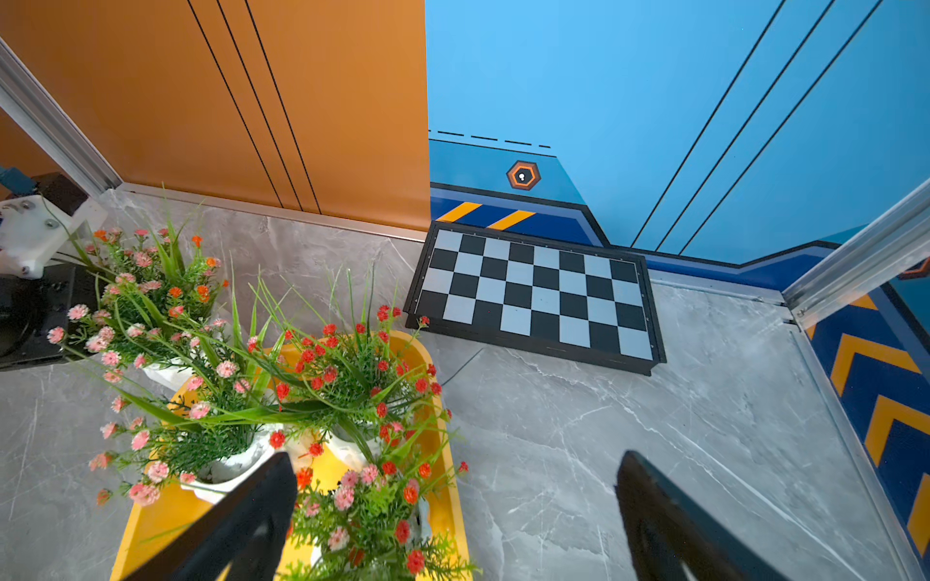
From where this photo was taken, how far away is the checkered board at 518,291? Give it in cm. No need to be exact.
43 cm
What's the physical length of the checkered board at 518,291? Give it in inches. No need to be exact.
12 in
